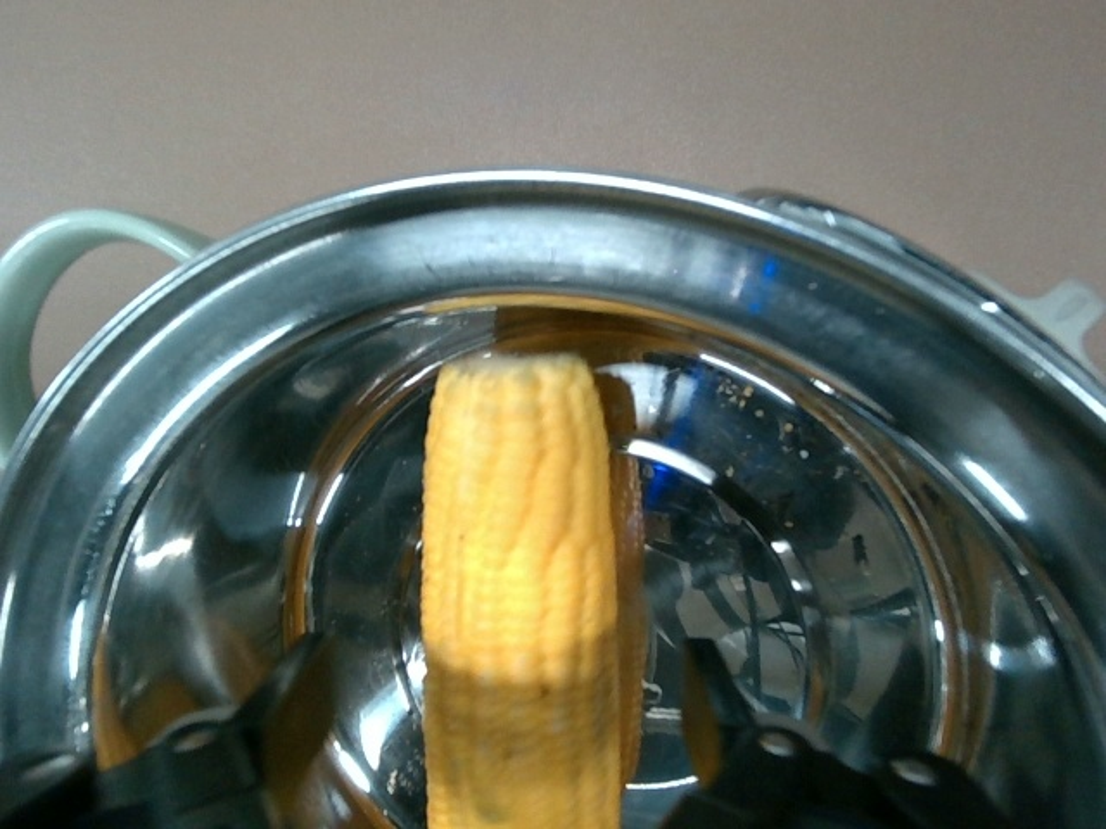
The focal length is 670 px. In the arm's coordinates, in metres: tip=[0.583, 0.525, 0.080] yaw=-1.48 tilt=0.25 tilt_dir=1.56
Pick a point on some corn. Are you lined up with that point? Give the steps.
Corn: pixel (519, 771)
Where the gripper would land: (513, 660)
Error right in the image: about 0.010 m
Error up in the image: about -0.010 m
Image right, in the arm's axes = (cos(yaw), sin(yaw)) = (cos(-1.48), sin(-1.48)) = (0.091, -0.996)
Image up, in the arm's axes = (-sin(yaw), cos(yaw)) = (0.996, 0.091)
Move = error right * image right + error up * image up = 0.010 * (0.091, -0.996) + (-0.010) * (0.996, 0.091) = (-0.009, -0.011) m
New position = tip + move = (0.583, 0.525) + (-0.009, -0.011) = (0.574, 0.514) m
Length of the move = sqrt((-0.009)^2 + (-0.011)^2) = 0.014 m
Lined up (within 0.02 m)? 0.014 < 0.02, so yes
